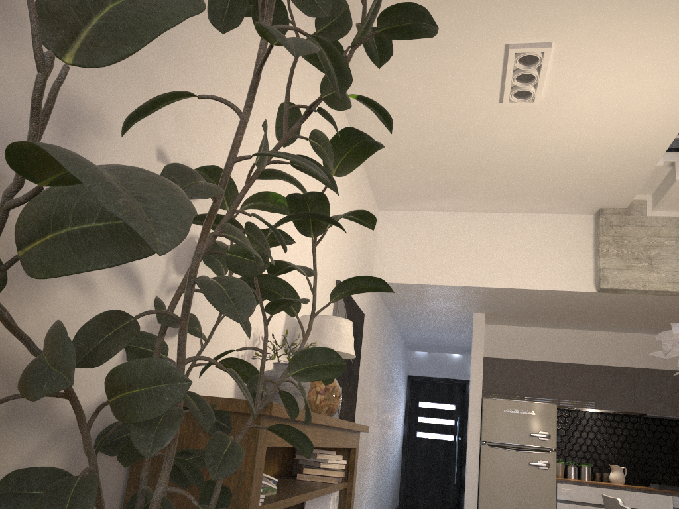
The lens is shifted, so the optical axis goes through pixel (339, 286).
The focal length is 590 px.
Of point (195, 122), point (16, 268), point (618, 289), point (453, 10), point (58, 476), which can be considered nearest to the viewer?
point (58, 476)

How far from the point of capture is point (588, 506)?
254 inches

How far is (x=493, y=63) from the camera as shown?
3.85 m

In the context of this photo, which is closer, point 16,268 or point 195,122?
point 16,268

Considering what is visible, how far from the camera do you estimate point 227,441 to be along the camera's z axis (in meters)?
1.35

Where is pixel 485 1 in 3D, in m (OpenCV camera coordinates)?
(0.83, -1.61, 3.32)

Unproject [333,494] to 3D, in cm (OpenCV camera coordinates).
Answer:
(-3, 115, 325)

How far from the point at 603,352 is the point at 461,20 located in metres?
5.29

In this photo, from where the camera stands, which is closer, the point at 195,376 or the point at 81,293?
the point at 81,293

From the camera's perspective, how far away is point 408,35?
149 centimetres

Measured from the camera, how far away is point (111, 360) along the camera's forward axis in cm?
173

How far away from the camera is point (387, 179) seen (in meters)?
5.70

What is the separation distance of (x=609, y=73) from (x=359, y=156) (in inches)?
112

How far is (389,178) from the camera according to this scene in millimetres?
5673

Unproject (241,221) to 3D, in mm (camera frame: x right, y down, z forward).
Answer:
(-443, -293, 2644)

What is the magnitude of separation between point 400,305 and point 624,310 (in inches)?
98.4

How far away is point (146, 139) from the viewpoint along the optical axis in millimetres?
1853

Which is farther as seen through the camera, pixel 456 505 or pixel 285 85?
pixel 456 505

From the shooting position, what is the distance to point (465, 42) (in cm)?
366

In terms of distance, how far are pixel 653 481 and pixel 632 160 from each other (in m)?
4.13

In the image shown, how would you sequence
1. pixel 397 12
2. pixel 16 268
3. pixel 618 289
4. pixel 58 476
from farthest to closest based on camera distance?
pixel 618 289 → pixel 397 12 → pixel 16 268 → pixel 58 476

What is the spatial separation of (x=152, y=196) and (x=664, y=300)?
6.34 m

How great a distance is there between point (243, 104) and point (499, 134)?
2721 millimetres
